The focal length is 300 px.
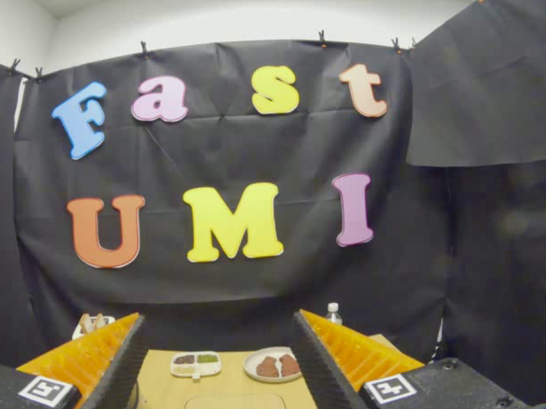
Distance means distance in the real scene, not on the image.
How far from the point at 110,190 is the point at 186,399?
87.7 cm

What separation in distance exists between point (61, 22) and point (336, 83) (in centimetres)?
218.3

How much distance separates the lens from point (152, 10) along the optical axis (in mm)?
1451

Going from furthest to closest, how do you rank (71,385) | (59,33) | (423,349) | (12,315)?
(59,33) > (423,349) > (12,315) > (71,385)

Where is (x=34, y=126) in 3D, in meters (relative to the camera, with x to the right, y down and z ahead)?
(-1.010, -0.401, 0.899)

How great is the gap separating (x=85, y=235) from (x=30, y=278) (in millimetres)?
355

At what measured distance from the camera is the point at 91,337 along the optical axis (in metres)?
0.098

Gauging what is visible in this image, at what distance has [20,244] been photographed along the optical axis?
84.0cm

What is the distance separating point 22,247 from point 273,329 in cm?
110.3

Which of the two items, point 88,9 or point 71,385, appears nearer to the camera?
point 71,385

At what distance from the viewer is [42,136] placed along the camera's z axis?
35.94 inches

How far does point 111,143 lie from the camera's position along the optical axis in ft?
3.242

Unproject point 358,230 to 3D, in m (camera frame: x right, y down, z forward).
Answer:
(0.347, 0.116, 1.128)

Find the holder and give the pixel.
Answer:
(92, 323)

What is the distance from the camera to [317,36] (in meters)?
1.281

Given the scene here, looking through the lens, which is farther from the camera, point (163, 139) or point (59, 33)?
point (59, 33)

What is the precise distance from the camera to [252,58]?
3.805ft

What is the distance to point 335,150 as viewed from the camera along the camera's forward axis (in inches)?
45.81
